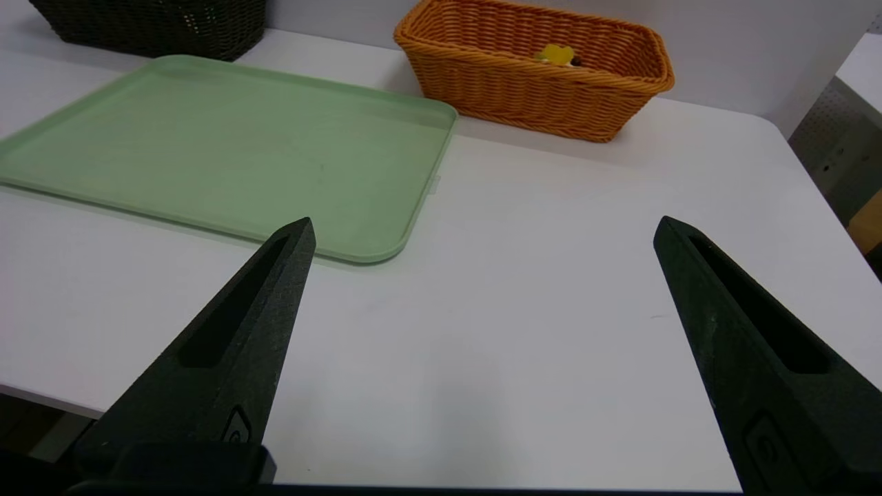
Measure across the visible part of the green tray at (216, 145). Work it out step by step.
Real size ≈ 38.1 cm
Edges: (55, 113), (428, 188)
Size in pixels = sqrt((428 - 55)^2 + (188 - 113)^2) = 380 px
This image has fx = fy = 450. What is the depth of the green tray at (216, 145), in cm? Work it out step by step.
Distance = focal length * real size / size in pixels = 450 * 38.1 / 380 = 45.1 cm
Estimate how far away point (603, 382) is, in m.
0.289
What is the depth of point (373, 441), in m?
0.250
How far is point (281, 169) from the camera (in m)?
0.418
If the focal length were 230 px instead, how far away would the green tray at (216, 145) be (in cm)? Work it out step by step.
Distance = focal length * real size / size in pixels = 230 * 38.1 / 380 = 23.1 cm
